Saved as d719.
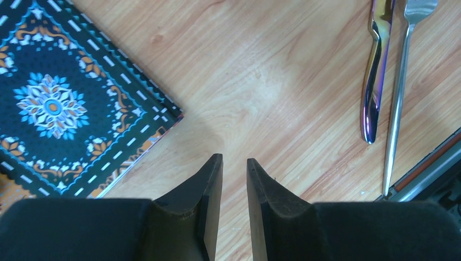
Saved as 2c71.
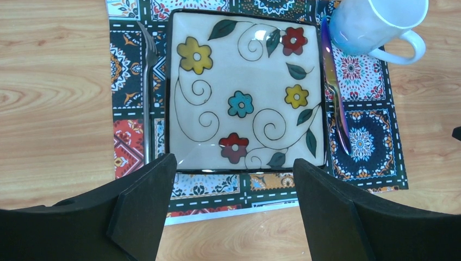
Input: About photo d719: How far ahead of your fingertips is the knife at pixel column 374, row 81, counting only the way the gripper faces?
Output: 90 mm
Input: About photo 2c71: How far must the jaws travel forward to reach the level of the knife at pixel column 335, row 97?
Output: 182 mm
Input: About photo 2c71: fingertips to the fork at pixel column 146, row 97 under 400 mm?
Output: yes
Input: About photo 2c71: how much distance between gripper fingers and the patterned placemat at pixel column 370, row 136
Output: 287 mm
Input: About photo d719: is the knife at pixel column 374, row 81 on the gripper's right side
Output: yes
